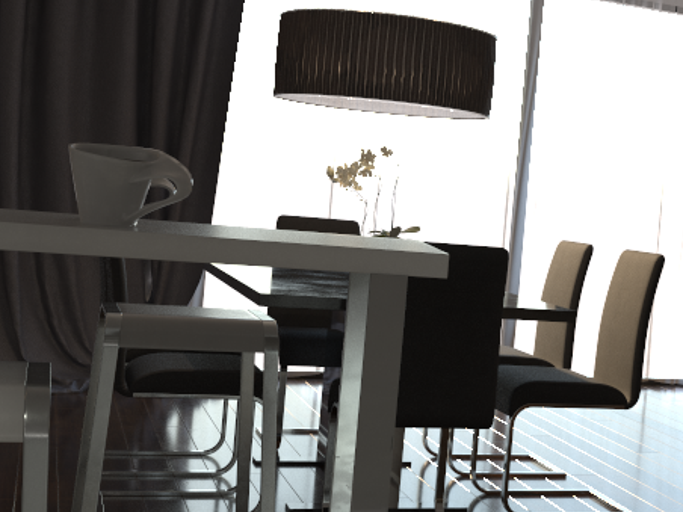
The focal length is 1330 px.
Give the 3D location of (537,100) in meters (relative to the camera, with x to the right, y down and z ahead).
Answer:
(1.19, -0.96, 8.15)

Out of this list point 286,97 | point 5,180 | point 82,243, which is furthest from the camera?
point 5,180

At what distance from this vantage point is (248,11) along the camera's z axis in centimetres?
761

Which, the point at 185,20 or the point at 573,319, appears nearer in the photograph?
the point at 573,319

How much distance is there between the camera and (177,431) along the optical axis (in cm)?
603

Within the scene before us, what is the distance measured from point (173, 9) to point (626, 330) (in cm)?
346

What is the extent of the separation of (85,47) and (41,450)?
5660 mm

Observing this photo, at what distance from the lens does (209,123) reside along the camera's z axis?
7.47m

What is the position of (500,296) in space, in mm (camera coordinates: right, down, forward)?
(478, 125, 4040)

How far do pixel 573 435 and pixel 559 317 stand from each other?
2.20 m

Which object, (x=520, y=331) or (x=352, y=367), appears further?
(x=520, y=331)

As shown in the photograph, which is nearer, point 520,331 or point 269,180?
point 269,180

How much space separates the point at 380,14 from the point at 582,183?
3897 mm

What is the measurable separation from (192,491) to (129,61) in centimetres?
308

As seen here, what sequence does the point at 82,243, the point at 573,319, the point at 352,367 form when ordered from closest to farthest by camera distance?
the point at 82,243 → the point at 352,367 → the point at 573,319

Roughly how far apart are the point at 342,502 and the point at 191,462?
2.59 metres

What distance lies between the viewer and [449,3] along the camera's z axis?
793 cm

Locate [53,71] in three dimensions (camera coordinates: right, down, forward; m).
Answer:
(-1.40, -0.93, 7.12)

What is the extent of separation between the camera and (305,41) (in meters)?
4.75

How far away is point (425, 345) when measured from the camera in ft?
13.2

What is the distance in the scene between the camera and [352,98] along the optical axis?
465cm

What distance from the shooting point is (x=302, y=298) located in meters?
4.22

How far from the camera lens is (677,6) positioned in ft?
27.5
